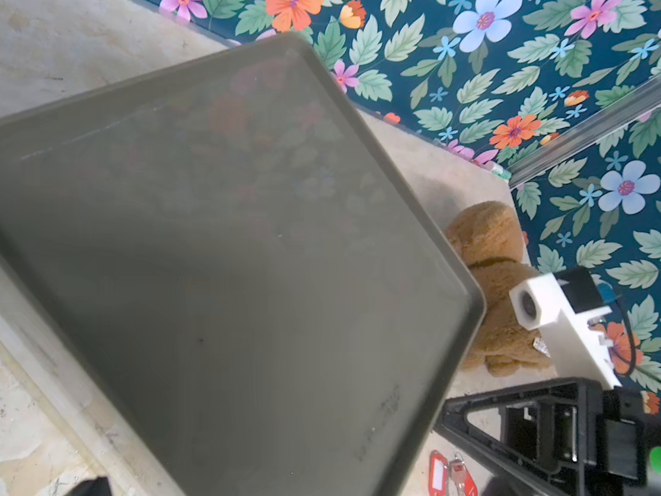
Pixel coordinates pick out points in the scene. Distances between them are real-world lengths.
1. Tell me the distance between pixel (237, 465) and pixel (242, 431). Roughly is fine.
11 mm
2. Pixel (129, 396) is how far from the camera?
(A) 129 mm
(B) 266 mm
A
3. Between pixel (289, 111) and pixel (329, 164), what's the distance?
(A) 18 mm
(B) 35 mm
B
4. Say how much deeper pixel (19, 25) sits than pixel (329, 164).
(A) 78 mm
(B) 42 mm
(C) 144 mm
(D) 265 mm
C
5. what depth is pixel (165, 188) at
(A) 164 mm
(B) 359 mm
A
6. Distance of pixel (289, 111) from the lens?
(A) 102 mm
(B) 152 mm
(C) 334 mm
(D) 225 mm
D
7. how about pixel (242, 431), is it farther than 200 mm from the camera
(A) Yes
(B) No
B
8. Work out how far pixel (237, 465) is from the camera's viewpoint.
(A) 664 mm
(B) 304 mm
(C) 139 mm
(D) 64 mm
C
